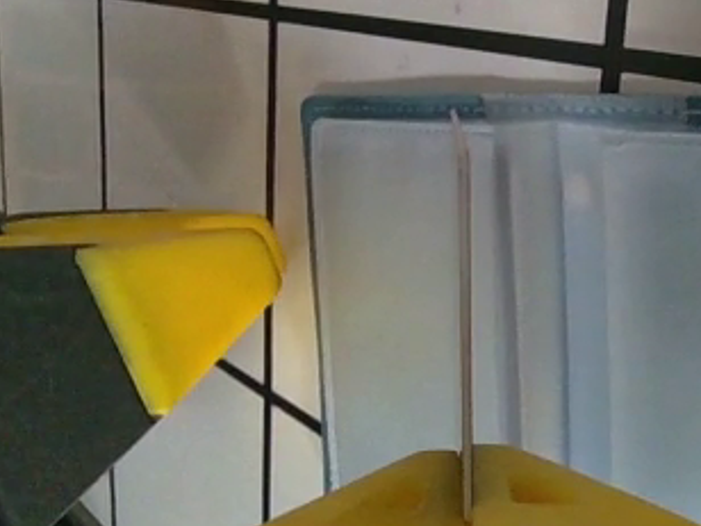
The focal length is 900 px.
farther from camera: the surface at (415, 463) than the surface at (349, 333)? Return JSON.
Answer: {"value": false}
How far off is the surface at (121, 379) from the surface at (488, 502) in inches? Return JSON.
Answer: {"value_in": 4.4}
Is the surface at (558, 253) in excess of 8.3 inches from the lens? Return JSON.
Answer: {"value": false}
How far away does the surface at (121, 379) sit from the point where this was shot in inches? Return JSON.
Answer: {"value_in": 6.9}
Kindly provide the distance between the surface at (688, 492) and the surface at (652, 96). Measure in inches. Return JSON.
Answer: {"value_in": 2.4}
